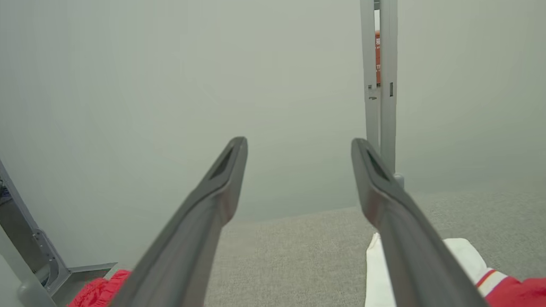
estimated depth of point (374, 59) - 0.578 meters.
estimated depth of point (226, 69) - 0.593 meters.
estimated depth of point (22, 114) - 0.644 meters.
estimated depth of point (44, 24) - 0.557 meters.
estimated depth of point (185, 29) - 0.559 meters.
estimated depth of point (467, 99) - 0.610 meters.
